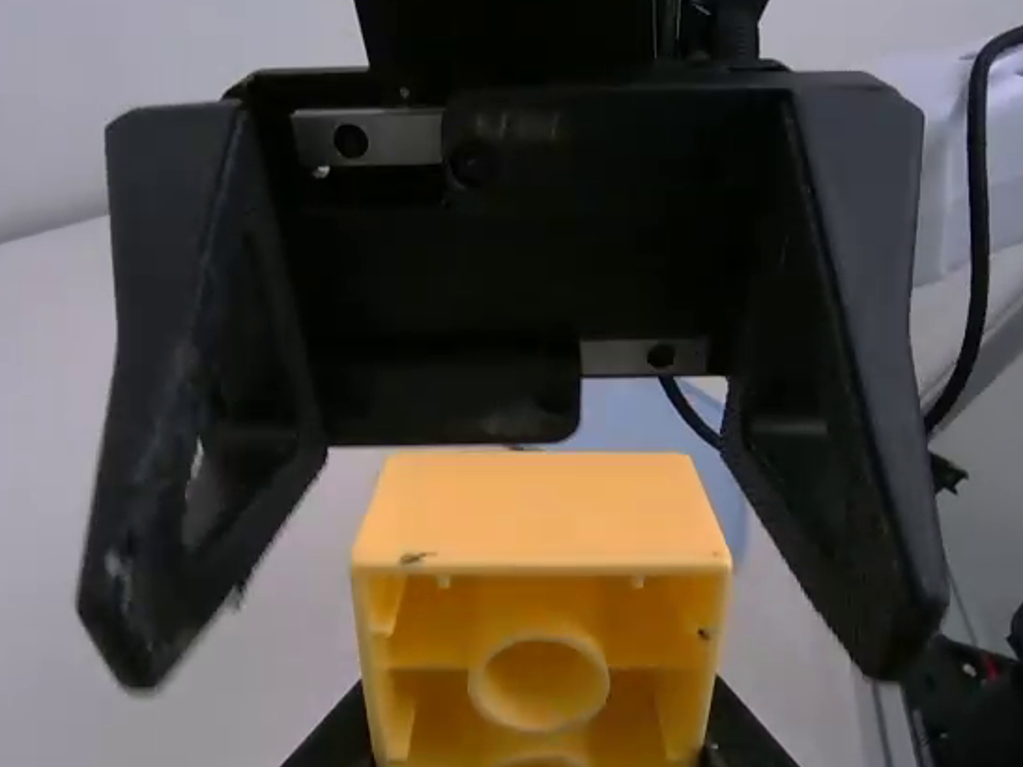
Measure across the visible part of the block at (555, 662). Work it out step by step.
Physical size: about 3.1 cm
Edges: (360, 662), (717, 662)
Size in the image = 717 - 360 = 357 px
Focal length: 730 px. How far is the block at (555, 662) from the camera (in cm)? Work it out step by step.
Distance from the camera = focal length * physical size / size in the image = 730 * 3.1 / 357 = 6.3 cm
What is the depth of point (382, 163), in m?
0.124
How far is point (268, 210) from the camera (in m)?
0.113
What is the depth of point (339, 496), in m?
0.447
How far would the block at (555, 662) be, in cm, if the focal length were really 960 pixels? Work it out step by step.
Distance from the camera = focal length * physical size / size in the image = 960 * 3.1 / 357 = 8.3 cm
